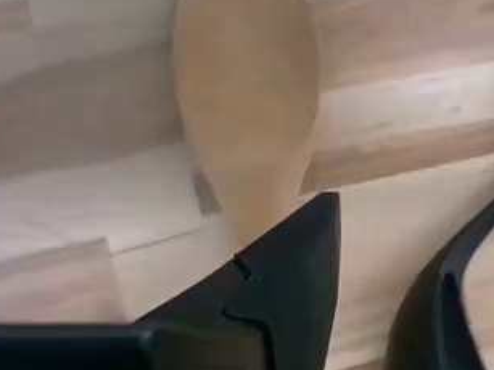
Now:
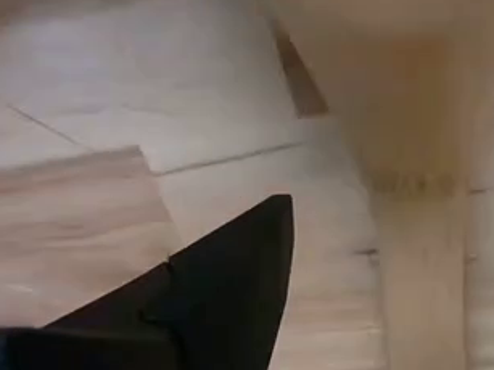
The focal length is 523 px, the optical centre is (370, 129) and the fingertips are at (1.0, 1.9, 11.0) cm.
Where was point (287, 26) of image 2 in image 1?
[201, 170]
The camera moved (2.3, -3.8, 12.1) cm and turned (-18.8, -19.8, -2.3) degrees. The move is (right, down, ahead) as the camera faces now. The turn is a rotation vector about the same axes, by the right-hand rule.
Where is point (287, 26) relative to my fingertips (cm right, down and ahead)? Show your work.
Match in image 1: (201, 170)
Lens distortion: small
Without the rotation = (201, 170) rotated by (18.8, 19.8, 2.3) degrees = (389, -7)
Disparity in x = 389 - 287 = 102 px
Pixels from centre = 389 - 370 = 19 px
Depth = (focal length * move right - pixels from centre * move ahead) / disparity = (523 * 2.3 - 19 * 12.1) / 102 = (1202.9 - 229.9) / 102 = 973 / 102 = 9.5 cm
Right of the camera = (x - centre x) * depth / focal length = (287 - 370) * 9.5 / 523 = -1.5 cm
Down from the camera = (y - centre y) * depth / focal length = (26 - 129) * 9.5 / 523 = -1.9 cm
Offset = (right, down, depth) - fingertips = (-1.5, -1.9, 9.5) - (1.0, 1.9, 11.0) = (-2.5, -3.8, -1.5) cm
Between the fingers? no
